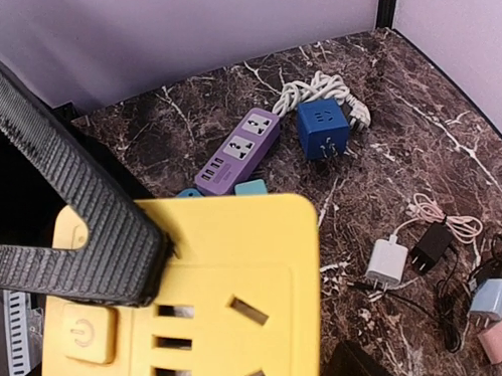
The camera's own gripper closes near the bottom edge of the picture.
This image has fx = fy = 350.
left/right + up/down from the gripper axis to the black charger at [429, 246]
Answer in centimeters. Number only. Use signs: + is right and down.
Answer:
(+25.9, +12.8)
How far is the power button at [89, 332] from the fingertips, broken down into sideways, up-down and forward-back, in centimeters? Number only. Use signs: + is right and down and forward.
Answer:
(-2.5, -3.3, -1.8)
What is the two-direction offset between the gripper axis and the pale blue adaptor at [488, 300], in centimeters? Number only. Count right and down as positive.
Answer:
(+31.5, +15.3)
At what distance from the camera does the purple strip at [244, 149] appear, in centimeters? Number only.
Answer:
46.8
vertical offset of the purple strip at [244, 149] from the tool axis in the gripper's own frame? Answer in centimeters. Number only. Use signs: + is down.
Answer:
+6.8
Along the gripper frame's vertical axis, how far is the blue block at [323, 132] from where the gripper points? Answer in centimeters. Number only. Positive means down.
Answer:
+3.4
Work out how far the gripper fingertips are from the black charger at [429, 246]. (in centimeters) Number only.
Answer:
36.6
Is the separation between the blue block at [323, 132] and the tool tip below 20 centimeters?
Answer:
no
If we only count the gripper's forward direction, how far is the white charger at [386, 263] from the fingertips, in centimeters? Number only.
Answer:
21.7
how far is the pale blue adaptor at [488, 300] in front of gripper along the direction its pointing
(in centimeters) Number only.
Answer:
14.4
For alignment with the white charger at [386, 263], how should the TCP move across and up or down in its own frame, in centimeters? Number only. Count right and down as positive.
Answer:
(+19.9, +14.2)
